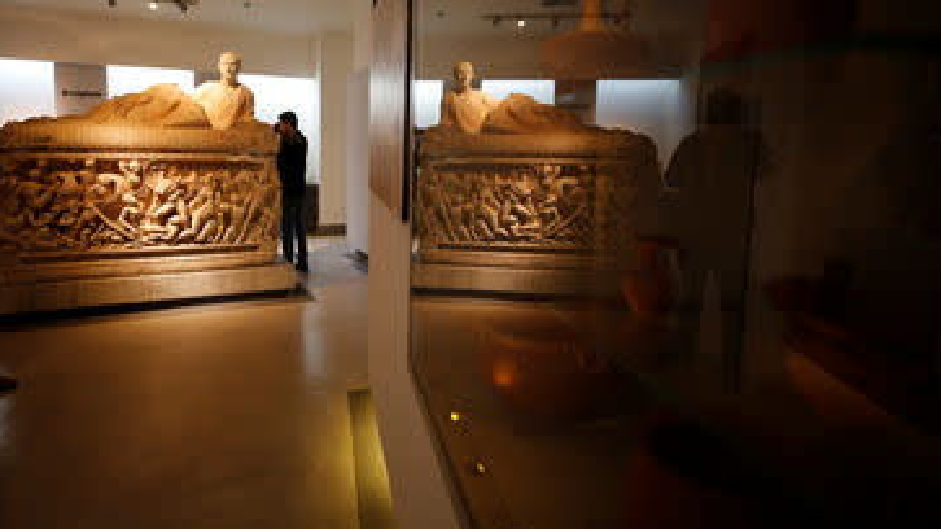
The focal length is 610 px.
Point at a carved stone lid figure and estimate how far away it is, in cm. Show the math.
Location: (149, 110)
Opposite edges: (63, 120), (200, 107)
Apparent size = sqrt((200 - 63)^2 + (120 - 107)^2) = 138 px
Actual size: about 110.9 cm
Depth = focal length * actual size / apparent size = 610 * 110.9 / 138 = 490.2 cm
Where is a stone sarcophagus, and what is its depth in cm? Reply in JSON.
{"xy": [130, 216], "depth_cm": 478.6}
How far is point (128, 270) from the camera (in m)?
4.78
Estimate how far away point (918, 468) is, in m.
0.84
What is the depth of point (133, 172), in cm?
476.8
